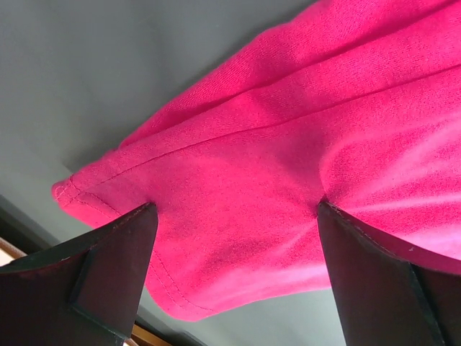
Is the pink cloth at (x=338, y=106) less than 3cm from the gripper's fingertips? Answer in JSON.

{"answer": false}

